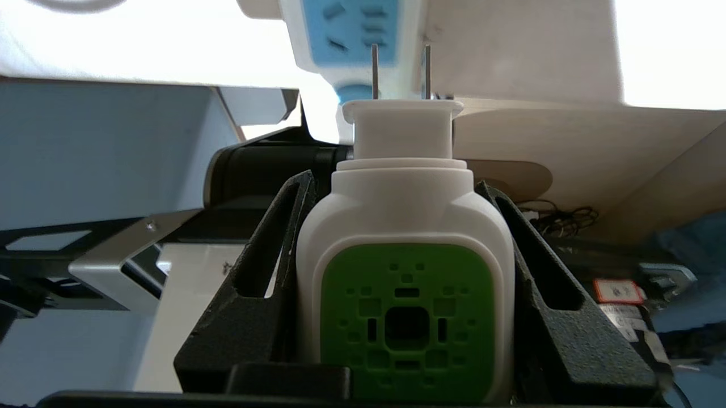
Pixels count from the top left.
Which is farther from the spot the photo was taken from, the spot at pixel 139,239 or the spot at pixel 686,242?
Answer:
The spot at pixel 686,242
Depth of the spot at pixel 204,59 from the viewer, in inches?
Answer:
7.1 inches
From this vantage point, how far off is the spot at pixel 586,338, in inches?
Answer:
2.8 inches
Camera distance of the spot at pixel 630,21, in inches?
Answer:
6.4 inches
i need the depth for the spot at pixel 624,55
Answer in inches.
Answer:
7.0 inches
Can you measure the spot at pixel 624,55 to the spot at pixel 662,225, in inches?
Answer:
59.3 inches
Let me know the depth of the spot at pixel 662,225. Answer in inches.
Answer:
52.2 inches
How far does the spot at pixel 586,338 sit from the spot at pixel 686,242, in inches?
Answer:
59.0 inches
